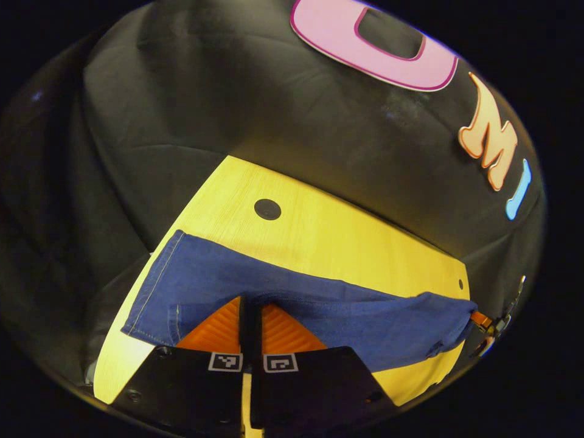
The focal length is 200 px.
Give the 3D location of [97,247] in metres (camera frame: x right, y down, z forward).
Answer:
(-0.597, 0.103, 0.372)

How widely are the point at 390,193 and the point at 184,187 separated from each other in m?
0.519

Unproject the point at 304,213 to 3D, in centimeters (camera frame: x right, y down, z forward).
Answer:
(2.5, -1.3, 38.1)

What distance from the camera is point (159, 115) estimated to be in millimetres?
284

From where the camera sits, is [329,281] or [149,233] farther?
[149,233]

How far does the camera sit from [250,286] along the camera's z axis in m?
0.240

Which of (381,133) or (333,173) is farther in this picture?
(333,173)

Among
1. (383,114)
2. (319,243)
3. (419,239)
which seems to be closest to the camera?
(383,114)

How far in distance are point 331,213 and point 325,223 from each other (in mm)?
40

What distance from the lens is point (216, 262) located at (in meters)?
0.243

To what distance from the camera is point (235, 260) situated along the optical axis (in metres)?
0.256

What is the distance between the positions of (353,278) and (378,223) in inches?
7.79

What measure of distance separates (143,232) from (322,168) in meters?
0.643

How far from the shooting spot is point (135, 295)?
0.168 meters

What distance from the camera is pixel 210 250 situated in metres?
0.251

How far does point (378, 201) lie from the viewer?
1.377 ft

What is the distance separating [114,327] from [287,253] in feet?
0.947

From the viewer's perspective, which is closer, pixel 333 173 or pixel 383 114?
pixel 383 114

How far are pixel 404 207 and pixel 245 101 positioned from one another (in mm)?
419

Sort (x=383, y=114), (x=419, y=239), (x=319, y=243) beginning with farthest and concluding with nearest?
(x=419, y=239) > (x=319, y=243) > (x=383, y=114)

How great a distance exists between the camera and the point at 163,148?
357 mm

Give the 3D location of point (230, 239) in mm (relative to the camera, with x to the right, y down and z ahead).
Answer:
(-93, 36, 286)

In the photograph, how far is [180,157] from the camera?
0.392 m
